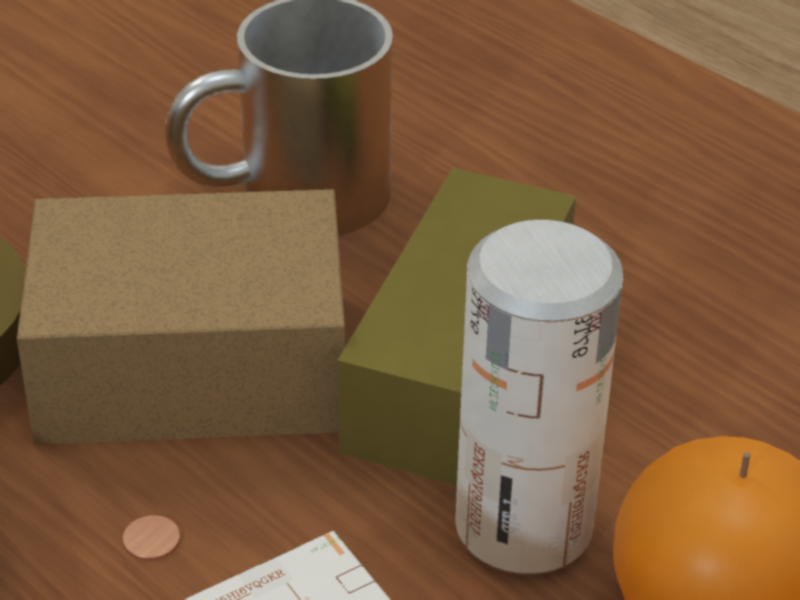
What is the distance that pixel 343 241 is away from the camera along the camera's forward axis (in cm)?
84.8

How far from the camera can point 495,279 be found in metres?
0.618

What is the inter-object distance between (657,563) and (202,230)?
0.244 meters

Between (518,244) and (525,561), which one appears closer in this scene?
(518,244)

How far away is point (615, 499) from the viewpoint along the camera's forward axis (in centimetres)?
72.6

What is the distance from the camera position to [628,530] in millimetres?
642

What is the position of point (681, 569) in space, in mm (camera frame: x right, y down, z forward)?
(95, 91, 622)

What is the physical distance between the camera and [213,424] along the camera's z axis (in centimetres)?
74.3

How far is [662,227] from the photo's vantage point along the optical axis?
85.9 centimetres

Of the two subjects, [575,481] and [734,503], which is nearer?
[734,503]

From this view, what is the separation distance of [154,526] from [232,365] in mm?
69

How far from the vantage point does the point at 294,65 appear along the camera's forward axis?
0.865 meters

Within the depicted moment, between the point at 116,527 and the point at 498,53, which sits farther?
the point at 498,53

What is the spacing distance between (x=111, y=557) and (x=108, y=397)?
0.067 metres

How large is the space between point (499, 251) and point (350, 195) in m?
0.220

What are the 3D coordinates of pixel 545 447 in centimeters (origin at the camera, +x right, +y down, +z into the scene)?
(5.1, 5.2, 64.7)

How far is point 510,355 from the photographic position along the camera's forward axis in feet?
2.041
